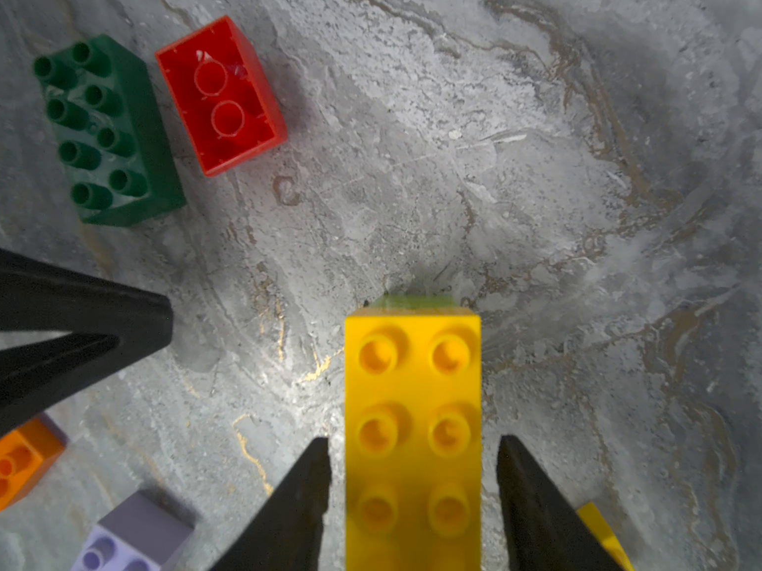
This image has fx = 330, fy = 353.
To crop away whatever lies beyond the dark green brick near column 102, row 113, on the side opposite the yellow brick near column 413, row 351, which edge of the image would you trim, right or left?

Left.

To put the yellow brick near column 413, row 351 on the opposite side of the dark green brick near column 102, row 113 in the camera's view, should it be moved left or right?

Left.

Trimming the image upward from its lower edge, which of the dark green brick near column 102, row 113 or the yellow brick near column 413, row 351 is the last to be trimmed off?

The dark green brick.

Towing the yellow brick near column 413, row 351 and the dark green brick near column 102, row 113 away from the lens together, is the dark green brick near column 102, row 113 the trailing one?

No.

